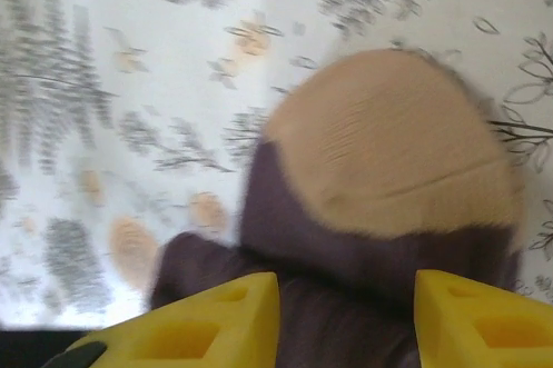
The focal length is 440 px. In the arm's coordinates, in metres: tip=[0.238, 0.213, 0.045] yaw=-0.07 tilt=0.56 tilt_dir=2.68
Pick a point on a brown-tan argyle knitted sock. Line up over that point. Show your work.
Brown-tan argyle knitted sock: at (384, 181)
Going straight down, the gripper lands at: (388, 247)
Error right in the picture ≈ -0.002 m
Error up in the picture ≈ 0.017 m
Picture right, in the arm's axes = (cos(yaw), sin(yaw)) = (cos(-0.07), sin(-0.07)) = (0.998, -0.070)
Picture up, in the arm's axes = (-sin(yaw), cos(yaw)) = (0.070, 0.998)
Move = error right × picture right + error up × picture up = -0.002 × (0.998, -0.070) + 0.017 × (0.070, 0.998) = (-0.001, 0.017) m
New position = tip + move = (0.238, 0.213) + (-0.001, 0.017) = (0.237, 0.230) m
Distance to move = √((-0.001)² + 0.017²) = 0.017 m
Lined up already (within 0.02 m)? 0.017 < 0.02, so yes
